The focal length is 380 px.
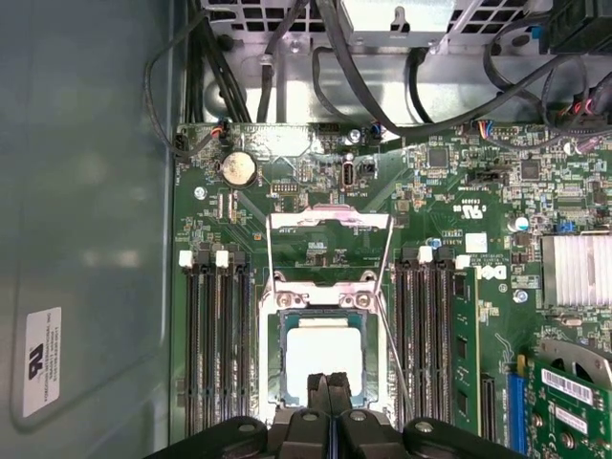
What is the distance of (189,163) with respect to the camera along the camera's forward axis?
236mm

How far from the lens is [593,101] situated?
23.1cm

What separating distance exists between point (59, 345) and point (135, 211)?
78mm

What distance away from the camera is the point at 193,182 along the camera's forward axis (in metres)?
0.23

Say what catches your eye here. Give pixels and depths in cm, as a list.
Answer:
- motherboard (449, 191): 23.6 cm
- cpu (325, 357): 22.0 cm

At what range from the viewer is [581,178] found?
0.24 meters

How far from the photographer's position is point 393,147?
0.24 metres

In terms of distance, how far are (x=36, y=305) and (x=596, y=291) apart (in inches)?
11.04

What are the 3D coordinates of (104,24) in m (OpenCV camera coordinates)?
(-0.084, -0.088, 0.157)

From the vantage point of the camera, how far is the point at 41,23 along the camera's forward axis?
119mm

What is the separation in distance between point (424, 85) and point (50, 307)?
0.802 ft

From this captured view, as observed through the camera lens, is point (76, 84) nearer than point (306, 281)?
Yes

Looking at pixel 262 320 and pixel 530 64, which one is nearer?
pixel 262 320

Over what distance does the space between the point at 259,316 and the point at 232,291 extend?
0.02m

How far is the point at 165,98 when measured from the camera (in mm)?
226

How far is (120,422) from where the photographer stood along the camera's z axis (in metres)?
0.17

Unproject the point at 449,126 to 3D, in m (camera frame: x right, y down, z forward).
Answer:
(0.089, -0.066, 0.231)

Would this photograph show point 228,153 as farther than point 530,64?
No
